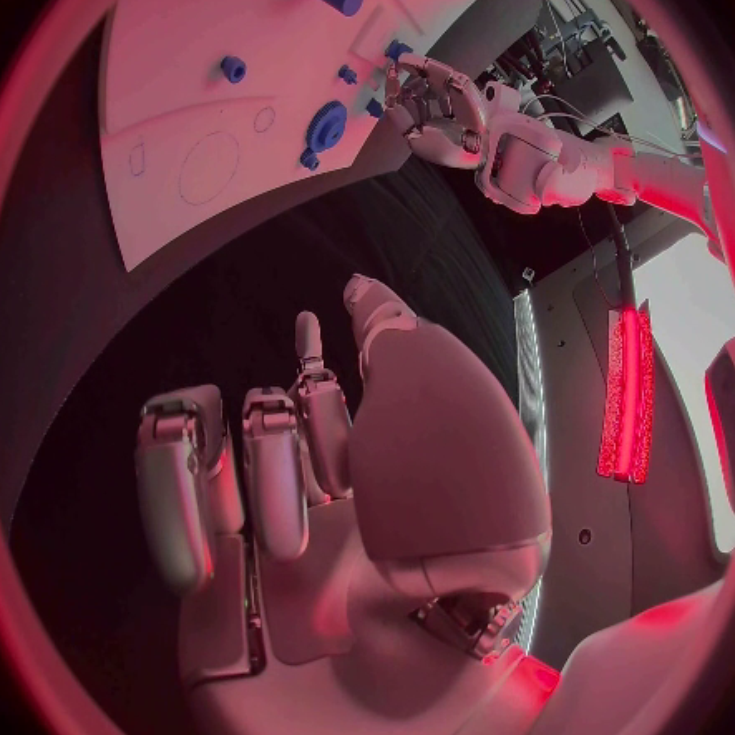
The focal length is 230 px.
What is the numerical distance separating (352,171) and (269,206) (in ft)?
0.768

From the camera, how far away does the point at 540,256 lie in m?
2.092

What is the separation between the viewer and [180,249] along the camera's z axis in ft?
0.621

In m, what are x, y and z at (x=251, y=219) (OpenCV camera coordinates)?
(-0.172, -0.175, 0.278)

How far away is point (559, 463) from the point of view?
109.9cm

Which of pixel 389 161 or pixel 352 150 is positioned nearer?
pixel 352 150

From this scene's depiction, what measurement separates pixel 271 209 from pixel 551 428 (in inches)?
73.52

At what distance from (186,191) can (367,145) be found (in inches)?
14.68

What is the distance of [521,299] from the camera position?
7.651 ft

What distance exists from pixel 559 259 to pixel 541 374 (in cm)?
141.3

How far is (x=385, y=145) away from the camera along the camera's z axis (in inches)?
17.03

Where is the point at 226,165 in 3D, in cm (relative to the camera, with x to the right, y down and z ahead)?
(-13.5, -15.5, 15.6)

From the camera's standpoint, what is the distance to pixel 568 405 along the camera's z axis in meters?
1.252

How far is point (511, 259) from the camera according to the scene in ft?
7.419

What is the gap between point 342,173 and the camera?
400mm

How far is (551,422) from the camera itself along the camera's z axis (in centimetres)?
130.8

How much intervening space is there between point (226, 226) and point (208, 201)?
0.241 feet

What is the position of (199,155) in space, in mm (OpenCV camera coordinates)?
(-138, -141, 121)

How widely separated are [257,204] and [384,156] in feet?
1.296
